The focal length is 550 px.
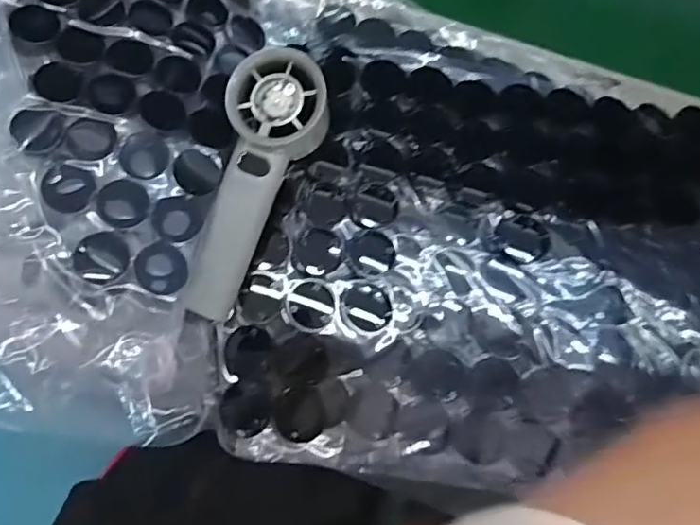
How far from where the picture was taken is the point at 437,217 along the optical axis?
0.37m

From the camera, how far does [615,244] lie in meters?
0.38

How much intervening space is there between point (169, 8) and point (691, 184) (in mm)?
368

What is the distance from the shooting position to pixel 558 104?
39.5 cm

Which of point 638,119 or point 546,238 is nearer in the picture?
point 546,238

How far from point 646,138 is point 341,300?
0.780ft

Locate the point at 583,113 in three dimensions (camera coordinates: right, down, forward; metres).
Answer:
(0.154, -0.106, 0.396)

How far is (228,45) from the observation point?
1.156 ft

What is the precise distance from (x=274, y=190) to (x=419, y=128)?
0.384 feet

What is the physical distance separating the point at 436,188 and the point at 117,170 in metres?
0.20

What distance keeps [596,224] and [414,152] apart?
0.12 metres

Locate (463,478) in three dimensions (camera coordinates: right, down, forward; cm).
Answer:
(5.9, 11.8, 35.2)

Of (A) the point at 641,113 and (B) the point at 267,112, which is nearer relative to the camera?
(B) the point at 267,112

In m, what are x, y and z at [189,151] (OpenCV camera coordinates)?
(-0.096, -0.066, 0.309)

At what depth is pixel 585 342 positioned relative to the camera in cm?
36.7

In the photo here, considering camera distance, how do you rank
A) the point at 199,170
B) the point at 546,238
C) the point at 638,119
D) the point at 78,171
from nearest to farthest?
the point at 78,171
the point at 199,170
the point at 546,238
the point at 638,119

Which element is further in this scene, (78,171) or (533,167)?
(533,167)

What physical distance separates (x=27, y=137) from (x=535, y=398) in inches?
13.11

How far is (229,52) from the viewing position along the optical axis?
35.3cm

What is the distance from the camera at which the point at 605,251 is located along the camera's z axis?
0.38 meters

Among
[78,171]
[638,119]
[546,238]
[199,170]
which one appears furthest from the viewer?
[638,119]

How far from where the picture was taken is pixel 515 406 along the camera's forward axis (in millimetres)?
366

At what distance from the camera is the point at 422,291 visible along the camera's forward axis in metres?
0.36
